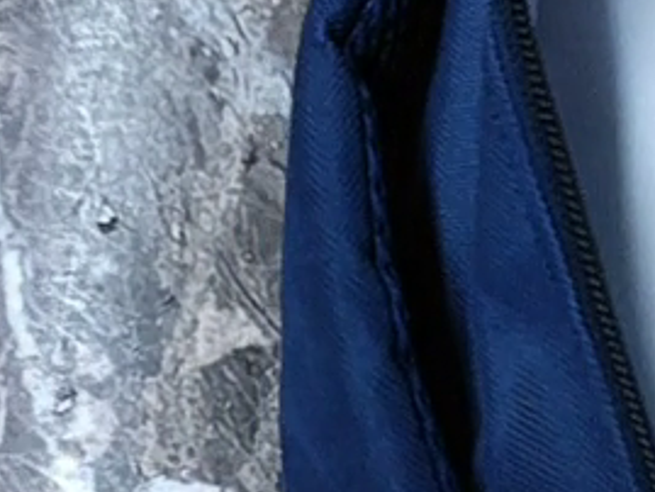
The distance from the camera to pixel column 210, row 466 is 165 mm.
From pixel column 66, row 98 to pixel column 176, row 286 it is 51 mm.
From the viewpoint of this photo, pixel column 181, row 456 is 166 mm away.
